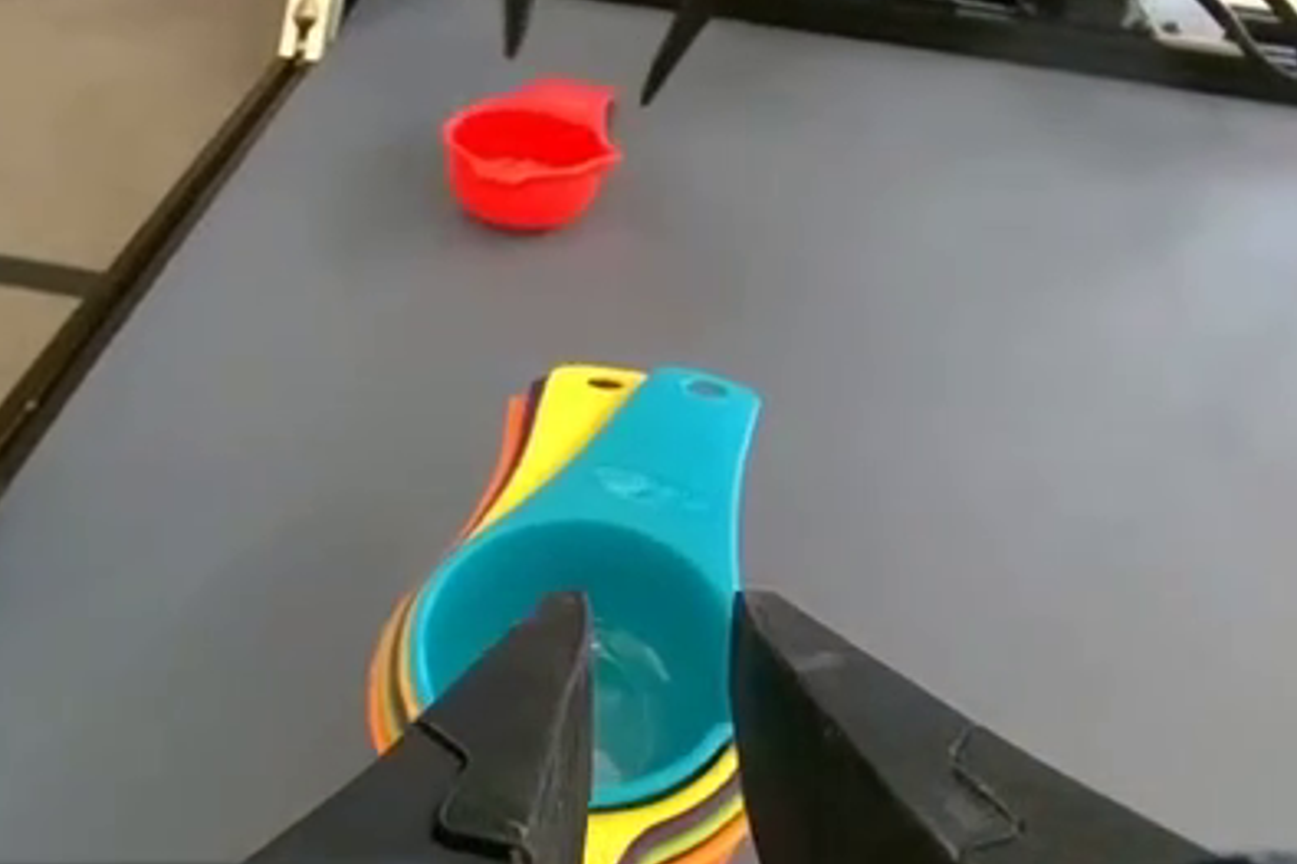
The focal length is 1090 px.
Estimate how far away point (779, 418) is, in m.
0.355
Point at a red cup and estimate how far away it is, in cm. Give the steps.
Location: (533, 149)
Edge pixels: (446, 165), (616, 147)
Span in pixels = √((616 - 446)² + (165 - 147)²) = 171 px
Physical span ≈ 6.5 cm
Distance = focal length × physical span / span in pixels = 1090 × 6.5 / 171 = 41.4 cm
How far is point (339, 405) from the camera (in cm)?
34.4
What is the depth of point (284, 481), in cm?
32.0
